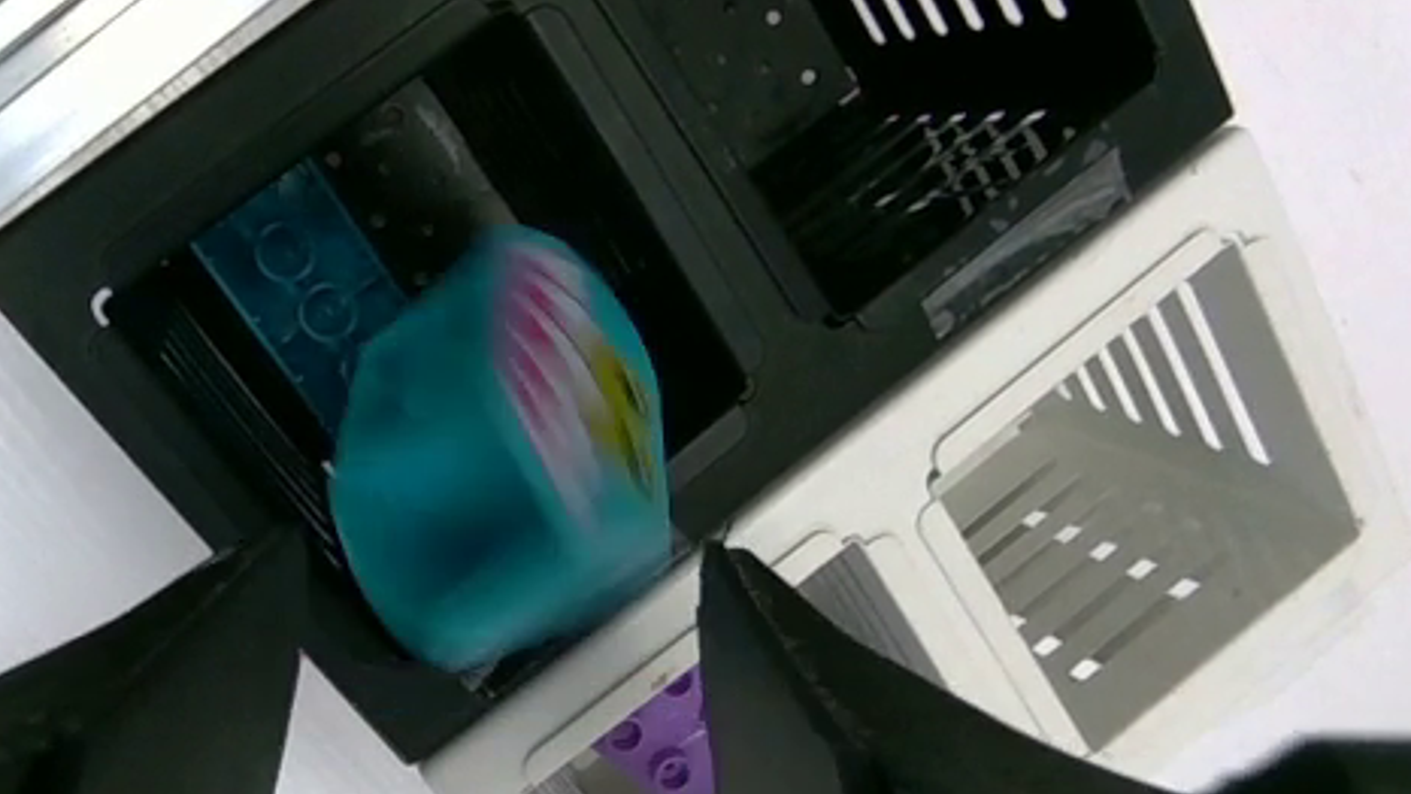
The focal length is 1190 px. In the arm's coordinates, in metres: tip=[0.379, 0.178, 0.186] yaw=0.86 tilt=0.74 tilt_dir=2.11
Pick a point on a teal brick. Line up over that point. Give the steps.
Teal brick: pixel (295, 286)
Spot straight below the gripper: (471, 535)
Error right in the picture ≈ -0.014 m
Error up in the picture ≈ 0.026 m
Picture right, in the arm's axes = (cos(yaw), sin(yaw)) = (cos(0.86), sin(0.86)) = (0.652, 0.758)
Picture up, in the arm's axes = (-sin(yaw), cos(yaw)) = (-0.758, 0.652)
Move = error right * picture right + error up * picture up = -0.014 * (0.652, 0.758) + 0.026 * (-0.758, 0.652) = (-0.029, 0.006) m
Goal = tip + move = (0.379, 0.178) + (-0.029, 0.006) = (0.350, 0.184) m
Length of the move = sqrt((-0.029)^2 + 0.006^2) = 0.030 m
Already lined up (within 0.02 m)? 0.030 >= 0.02, so no
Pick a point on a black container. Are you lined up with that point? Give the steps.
Black container: pixel (59, 298)
Spot straight below the gripper: (471, 535)
Error right in the picture ≈ -0.054 m
Error up in the picture ≈ 0.030 m
Picture right, in the arm's axes = (cos(yaw), sin(yaw)) = (cos(0.86), sin(0.86)) = (0.652, 0.758)
Picture up, in the arm's axes = (-sin(yaw), cos(yaw)) = (-0.758, 0.652)
Move = error right * picture right + error up * picture up = -0.054 * (0.652, 0.758) + 0.030 * (-0.758, 0.652) = (-0.058, -0.021) m
Goal = tip + move = (0.379, 0.178) + (-0.058, -0.021) = (0.321, 0.157) m
Length of the move = sqrt((-0.058)^2 + (-0.021)^2) = 0.062 m
Lined up (within 0.02 m)? 0.062 >= 0.02, so no
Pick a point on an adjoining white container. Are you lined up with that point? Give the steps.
Adjoining white container: pixel (1270, 392)
Spot straight below the gripper: (471, 535)
Error right in the picture ≈ 0.169 m
Error up in the picture ≈ 0.009 m
Picture right, in the arm's axes = (cos(yaw), sin(yaw)) = (cos(0.86), sin(0.86)) = (0.652, 0.758)
Picture up, in the arm's axes = (-sin(yaw), cos(yaw)) = (-0.758, 0.652)
Move = error right * picture right + error up * picture up = 0.169 * (0.652, 0.758) + 0.009 * (-0.758, 0.652) = (0.103, 0.134) m
Goal = tip + move = (0.379, 0.178) + (0.103, 0.134) = (0.482, 0.312) m
Length of the move = sqrt(0.103^2 + 0.134^2) = 0.169 m
Lined up (within 0.02 m)? 0.169 >= 0.02, so no
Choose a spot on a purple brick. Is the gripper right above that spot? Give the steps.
Purple brick: pixel (661, 737)
Spot straight below the gripper: (471, 535)
Error right in the picture ≈ 0.057 m
Error up in the picture ≈ -0.068 m
Picture right, in the arm's axes = (cos(yaw), sin(yaw)) = (cos(0.86), sin(0.86)) = (0.652, 0.758)
Picture up, in the arm's axes = (-sin(yaw), cos(yaw)) = (-0.758, 0.652)
Move = error right * picture right + error up * picture up = 0.057 * (0.652, 0.758) + (-0.068) * (-0.758, 0.652) = (0.089, -0.001) m
Goal = tip + move = (0.379, 0.178) + (0.089, -0.001) = (0.468, 0.177) m
Length of the move = sqrt(0.089^2 + (-0.001)^2) = 0.089 m
Lined up (within 0.02 m)? 0.089 >= 0.02, so no
